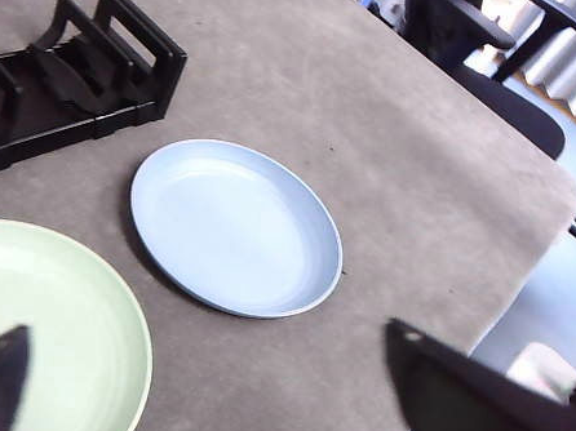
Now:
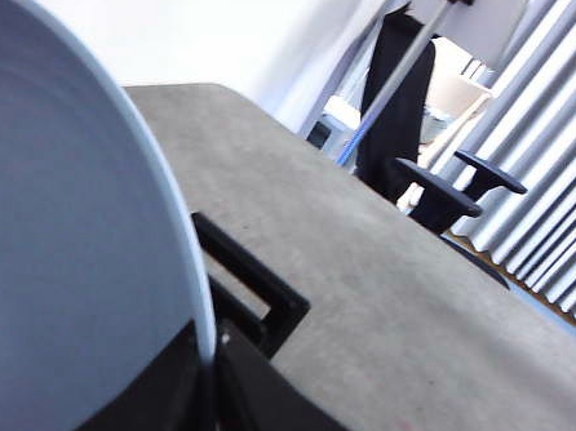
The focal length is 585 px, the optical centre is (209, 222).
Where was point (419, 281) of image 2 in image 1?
[369, 82]
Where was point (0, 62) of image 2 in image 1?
out of view
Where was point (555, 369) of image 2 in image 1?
[489, 163]
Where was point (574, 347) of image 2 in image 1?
[528, 153]
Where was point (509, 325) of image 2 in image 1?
[456, 126]
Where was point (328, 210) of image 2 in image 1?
[298, 19]
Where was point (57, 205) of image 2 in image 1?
out of view
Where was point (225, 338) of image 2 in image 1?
on the gripper
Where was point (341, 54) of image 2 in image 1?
out of view
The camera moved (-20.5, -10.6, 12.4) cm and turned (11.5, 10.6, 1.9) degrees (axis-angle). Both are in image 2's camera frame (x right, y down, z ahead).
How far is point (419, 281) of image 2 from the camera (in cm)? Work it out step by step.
Same point in image 1: (369, 82)
Lens distortion: small
Without the rotation = (369, 82) rotated by (-11.5, -10.6, -1.9) degrees = (252, 202)
Shift in x = 252 - 419 = -167 px
Pixels from centre = 252 - 209 = 43 px
Depth = (focal length * move right - pixels from centre * move ahead) / shift = (585 * (-20.5) - 43 * 12.4) / (-167) = (-11992.5 - 533.2) / (-167) = -12525.7 / (-167) = 75.0 cm
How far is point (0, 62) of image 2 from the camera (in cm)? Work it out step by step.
Same point in image 1: out of view, so can't triangulate
Estimated depth: about 15.6 cm
